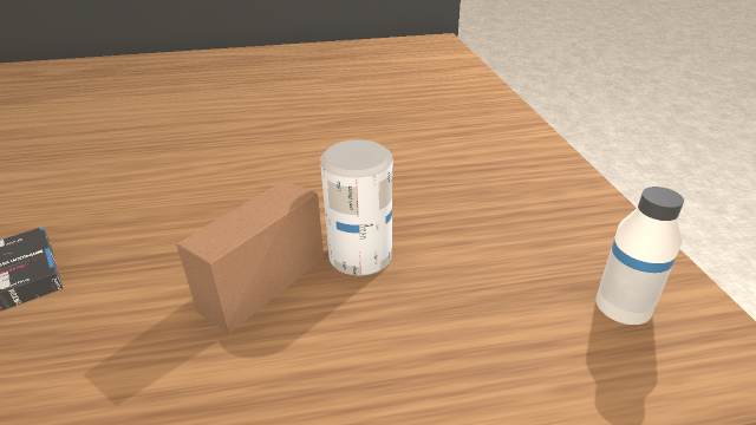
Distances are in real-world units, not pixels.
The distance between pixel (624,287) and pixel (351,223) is 24 centimetres.
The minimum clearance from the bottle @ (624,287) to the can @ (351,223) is 20 centimetres.
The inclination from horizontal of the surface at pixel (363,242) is 90 deg.
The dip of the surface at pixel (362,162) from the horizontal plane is 0 deg.
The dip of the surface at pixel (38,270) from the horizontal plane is 0 deg.
